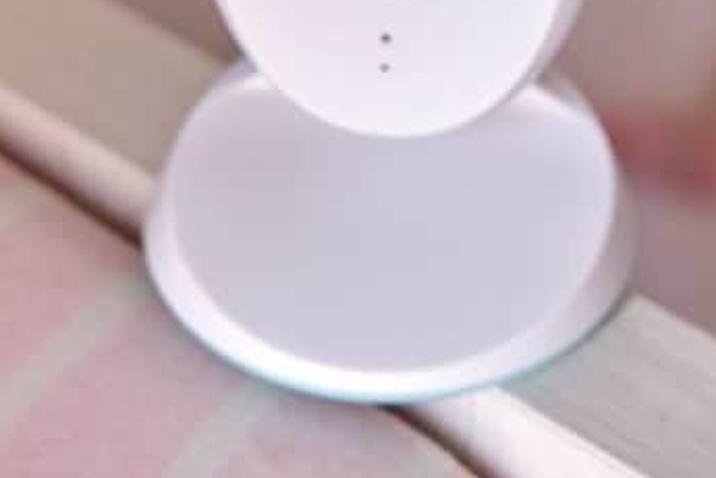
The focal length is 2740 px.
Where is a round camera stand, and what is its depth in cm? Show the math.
Pixel: (387, 242)
Opposite edges: (144, 242), (629, 246)
Size in the image = √((629 − 144)² + (246 − 242)²) = 485 px
True size ≈ 6.7 cm
Distance from the camera = focal length × true size ÷ size in the image = 2740 × 6.7 ÷ 485 = 37.9 cm
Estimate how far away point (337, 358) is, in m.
0.366
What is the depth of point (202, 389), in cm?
37.1
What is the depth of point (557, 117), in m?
0.404
